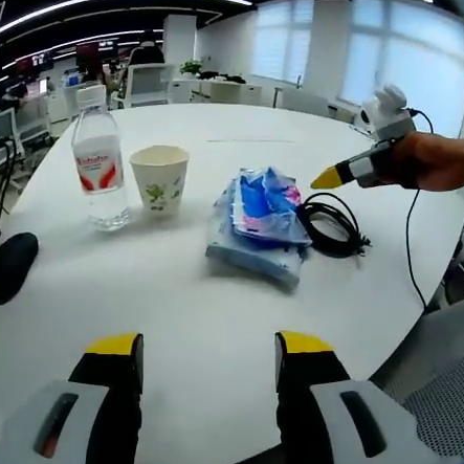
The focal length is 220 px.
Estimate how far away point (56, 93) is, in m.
3.101
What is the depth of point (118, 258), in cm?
23.5
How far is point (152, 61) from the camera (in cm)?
183.5
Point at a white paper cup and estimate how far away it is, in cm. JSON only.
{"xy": [167, 166], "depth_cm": 23.3}
